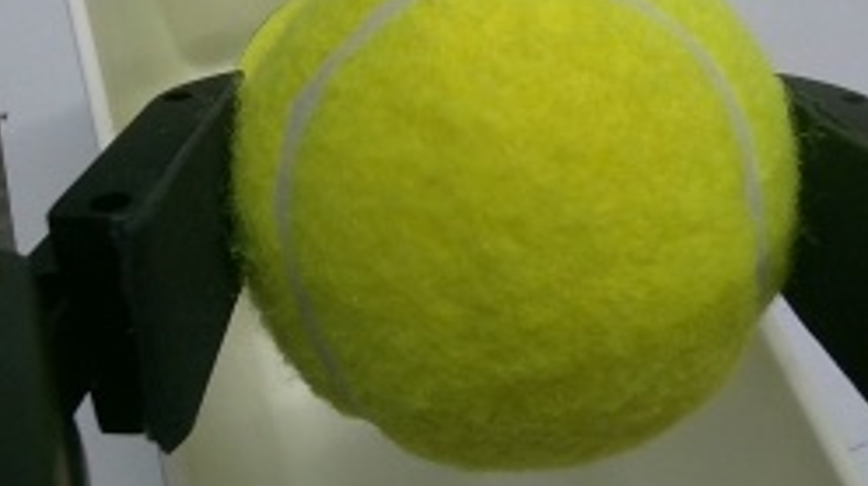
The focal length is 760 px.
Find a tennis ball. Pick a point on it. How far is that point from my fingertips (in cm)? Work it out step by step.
Where the fingertips would meet: pixel (488, 159), depth ≈ 10.8 cm
Tennis ball: pixel (512, 141), depth ≈ 7.7 cm
Forward = object depth - fingertip depth = 7.7 - 10.8 = -3.1 cm
Right of the fingertips ≈ 0.1 cm
Down from the fingertips ≈ 0.0 cm
Distance = √(forward² + right² + down²) = √((-3.1)² + 0.1² + 0.0²) = 3.1 cm
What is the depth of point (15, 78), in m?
0.244
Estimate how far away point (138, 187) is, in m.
0.079
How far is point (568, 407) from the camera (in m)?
0.083
